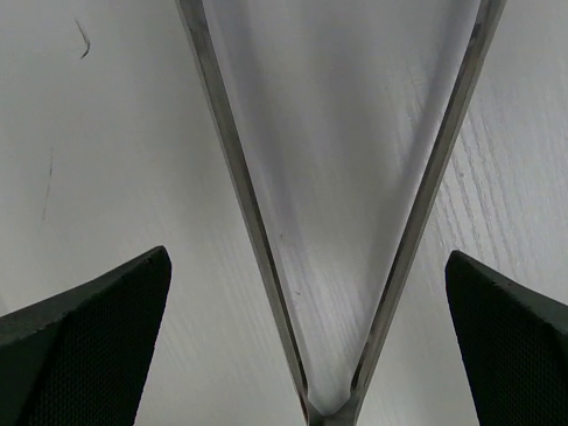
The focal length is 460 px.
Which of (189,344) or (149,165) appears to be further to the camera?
(189,344)

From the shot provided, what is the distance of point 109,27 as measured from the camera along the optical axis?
193mm

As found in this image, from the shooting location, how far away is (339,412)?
9.30 inches

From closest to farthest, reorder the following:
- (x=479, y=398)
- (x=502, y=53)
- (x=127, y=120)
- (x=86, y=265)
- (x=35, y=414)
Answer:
(x=35, y=414) → (x=479, y=398) → (x=502, y=53) → (x=127, y=120) → (x=86, y=265)

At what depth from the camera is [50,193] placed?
0.218 metres

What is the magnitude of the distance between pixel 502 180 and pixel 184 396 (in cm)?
19.0

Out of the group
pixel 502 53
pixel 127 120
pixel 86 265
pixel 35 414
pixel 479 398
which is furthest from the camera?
pixel 86 265

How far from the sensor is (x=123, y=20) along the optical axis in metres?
0.192

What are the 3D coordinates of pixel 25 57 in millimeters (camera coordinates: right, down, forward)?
(-111, -67, 201)

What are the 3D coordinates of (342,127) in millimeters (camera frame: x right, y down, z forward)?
(25, -37, 195)

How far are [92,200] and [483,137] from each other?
178mm

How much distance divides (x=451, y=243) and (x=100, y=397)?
157mm

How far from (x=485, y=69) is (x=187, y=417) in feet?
0.737

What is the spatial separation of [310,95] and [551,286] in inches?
5.61

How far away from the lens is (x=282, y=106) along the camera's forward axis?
0.195 m

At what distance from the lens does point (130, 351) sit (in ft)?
0.394

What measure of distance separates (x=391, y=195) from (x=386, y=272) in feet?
0.122

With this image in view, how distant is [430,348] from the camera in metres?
0.221

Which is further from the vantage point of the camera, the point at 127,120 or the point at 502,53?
the point at 127,120

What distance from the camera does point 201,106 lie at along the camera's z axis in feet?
0.653

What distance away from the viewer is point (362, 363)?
227mm

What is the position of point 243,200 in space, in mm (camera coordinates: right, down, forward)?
(-18, -6, 209)

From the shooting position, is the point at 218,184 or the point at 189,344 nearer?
the point at 218,184
